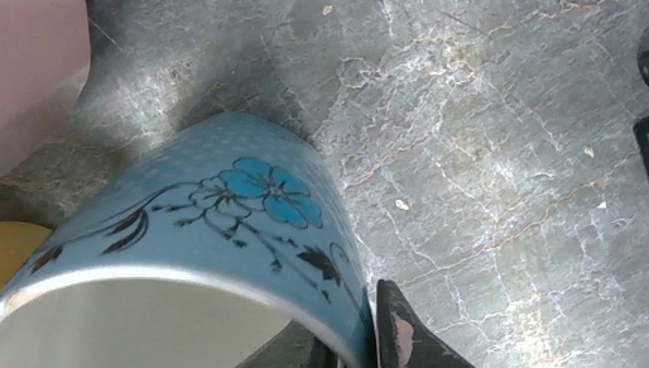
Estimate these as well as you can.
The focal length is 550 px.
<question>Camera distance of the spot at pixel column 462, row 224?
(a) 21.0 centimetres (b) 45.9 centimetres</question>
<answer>(a) 21.0 centimetres</answer>
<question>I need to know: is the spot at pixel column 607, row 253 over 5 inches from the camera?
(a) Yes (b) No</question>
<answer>(a) Yes</answer>
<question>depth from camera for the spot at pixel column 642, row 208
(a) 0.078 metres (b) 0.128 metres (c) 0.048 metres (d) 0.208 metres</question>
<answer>(d) 0.208 metres</answer>
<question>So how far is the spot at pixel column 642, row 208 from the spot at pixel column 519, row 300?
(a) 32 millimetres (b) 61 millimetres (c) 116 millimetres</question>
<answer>(b) 61 millimetres</answer>
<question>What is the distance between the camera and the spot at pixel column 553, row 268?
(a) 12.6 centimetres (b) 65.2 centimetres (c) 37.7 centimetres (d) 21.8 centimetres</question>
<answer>(d) 21.8 centimetres</answer>
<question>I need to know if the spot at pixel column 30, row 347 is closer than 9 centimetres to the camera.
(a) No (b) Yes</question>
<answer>(a) No</answer>
